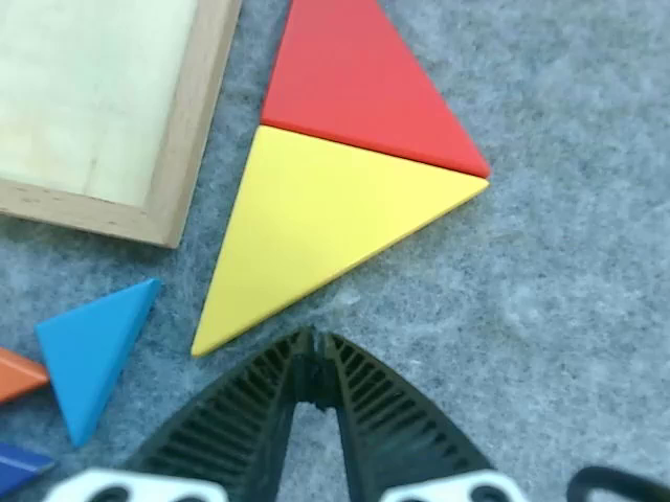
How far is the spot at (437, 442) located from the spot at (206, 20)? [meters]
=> Around 0.129m.
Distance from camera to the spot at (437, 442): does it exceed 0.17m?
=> No.
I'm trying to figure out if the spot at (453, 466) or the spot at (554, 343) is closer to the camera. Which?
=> The spot at (453, 466).
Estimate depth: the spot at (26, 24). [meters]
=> Around 0.145m.
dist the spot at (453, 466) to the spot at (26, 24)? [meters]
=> Around 0.171m.
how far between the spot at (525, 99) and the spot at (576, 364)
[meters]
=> Around 0.080m.
